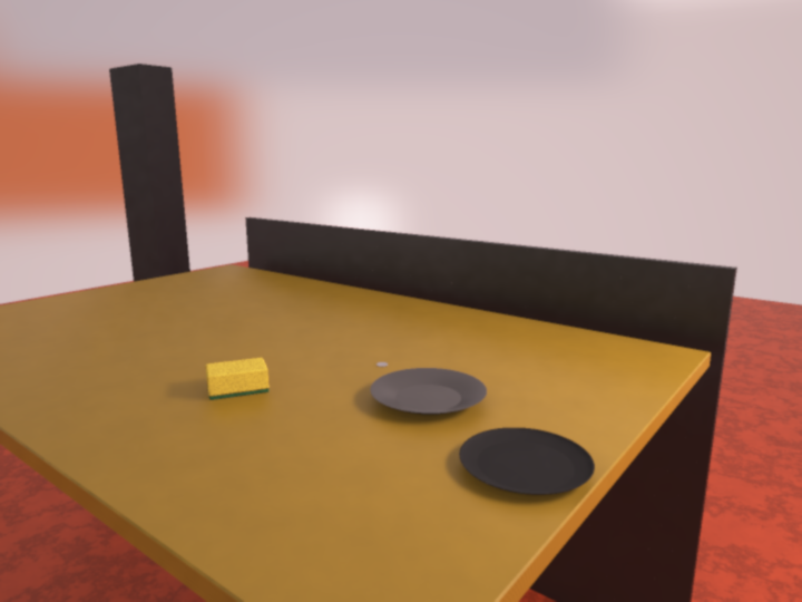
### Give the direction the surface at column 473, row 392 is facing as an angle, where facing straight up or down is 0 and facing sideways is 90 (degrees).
Approx. 21°.

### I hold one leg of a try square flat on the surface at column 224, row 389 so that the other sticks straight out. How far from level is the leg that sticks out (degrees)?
Approx. 1°.

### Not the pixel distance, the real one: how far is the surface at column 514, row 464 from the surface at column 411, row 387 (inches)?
Approx. 11 inches.

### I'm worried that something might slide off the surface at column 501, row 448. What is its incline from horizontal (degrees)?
Approx. 1°.

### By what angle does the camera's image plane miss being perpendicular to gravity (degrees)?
Approx. 76°.

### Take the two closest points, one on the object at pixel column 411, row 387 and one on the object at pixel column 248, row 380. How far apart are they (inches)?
Approx. 6 inches.

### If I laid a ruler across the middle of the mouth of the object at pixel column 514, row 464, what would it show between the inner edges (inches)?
Approx. 6 inches.

